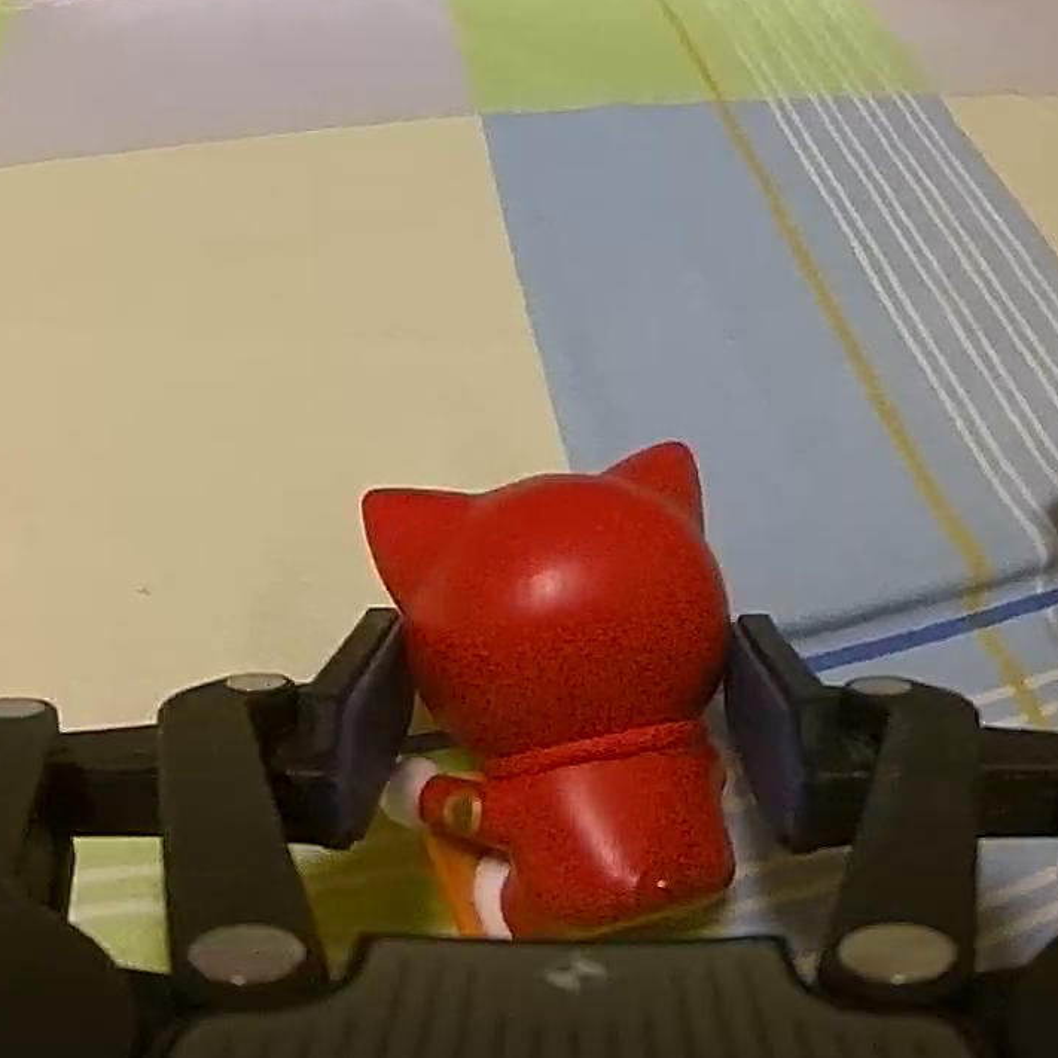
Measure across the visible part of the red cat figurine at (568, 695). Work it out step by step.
Real size ≈ 3.5 cm
Opposite edges: (434, 714), (720, 675)
Size in the image = sqrt((720 - 434)^2 + (714 - 675)^2) = 289 px
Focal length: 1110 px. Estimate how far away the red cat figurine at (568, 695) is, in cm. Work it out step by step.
Depth = focal length * real size / size in the image = 1110 * 3.5 / 289 = 13.4 cm
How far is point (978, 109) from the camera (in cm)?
32.0
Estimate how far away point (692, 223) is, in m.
0.26
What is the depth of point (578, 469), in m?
0.21
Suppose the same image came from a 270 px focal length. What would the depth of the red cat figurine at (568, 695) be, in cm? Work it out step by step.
Depth = focal length * real size / size in the image = 270 * 3.5 / 289 = 3.3 cm
